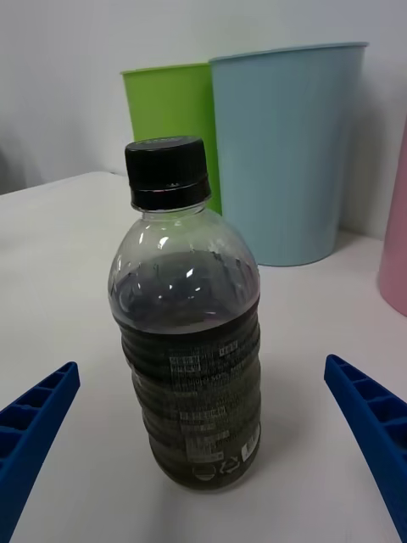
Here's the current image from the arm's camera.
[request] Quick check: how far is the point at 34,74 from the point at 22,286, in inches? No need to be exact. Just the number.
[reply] 37
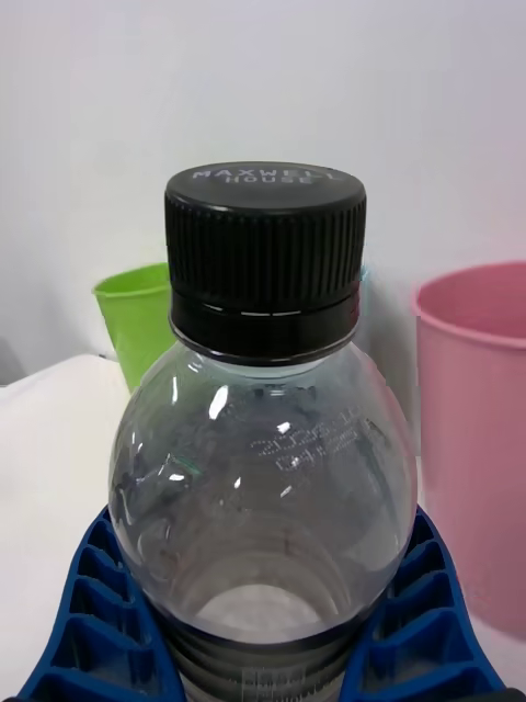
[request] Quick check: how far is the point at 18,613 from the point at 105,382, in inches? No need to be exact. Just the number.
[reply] 19
